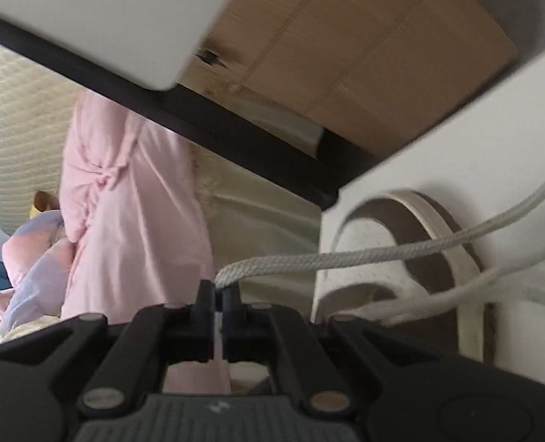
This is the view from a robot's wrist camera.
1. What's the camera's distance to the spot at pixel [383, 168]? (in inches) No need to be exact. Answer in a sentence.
The camera sees the spot at pixel [383, 168] at a depth of 13 in.
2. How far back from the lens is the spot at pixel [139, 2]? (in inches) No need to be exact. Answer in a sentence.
The depth of the spot at pixel [139, 2] is 8 in.
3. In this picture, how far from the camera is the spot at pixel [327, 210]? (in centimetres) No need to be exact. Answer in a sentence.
From where the picture was taken, the spot at pixel [327, 210] is about 37 cm away.
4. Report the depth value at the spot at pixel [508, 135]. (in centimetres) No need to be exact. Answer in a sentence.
The distance from the camera to the spot at pixel [508, 135] is 21 cm.
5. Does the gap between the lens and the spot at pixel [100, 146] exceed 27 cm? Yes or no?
Yes
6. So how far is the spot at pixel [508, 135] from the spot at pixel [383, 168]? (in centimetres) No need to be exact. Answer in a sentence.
The spot at pixel [383, 168] lies at a distance from the spot at pixel [508, 135] of about 12 cm.
